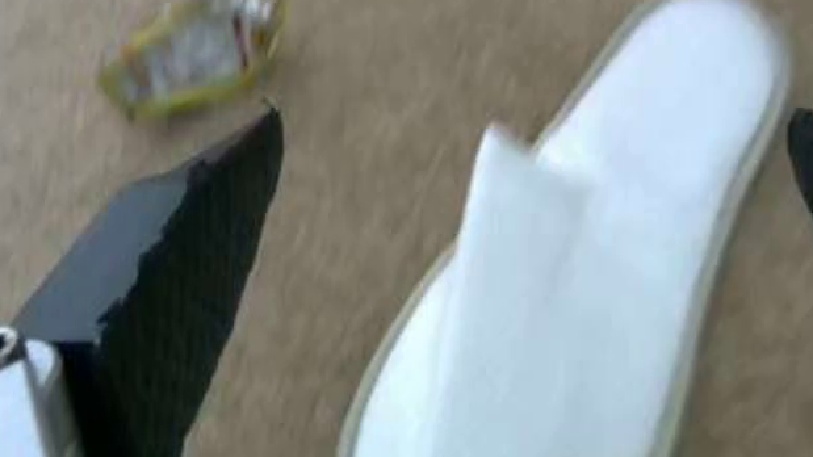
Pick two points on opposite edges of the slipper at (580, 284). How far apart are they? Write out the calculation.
Real size: about 9.9 cm
Endpoints: (456, 244), (701, 323)
Apparent size = sqrt((701 - 456)^2 + (323 - 244)^2) = 257 px
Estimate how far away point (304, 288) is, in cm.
29.1
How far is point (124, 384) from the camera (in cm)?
7.6
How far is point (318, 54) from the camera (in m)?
0.384
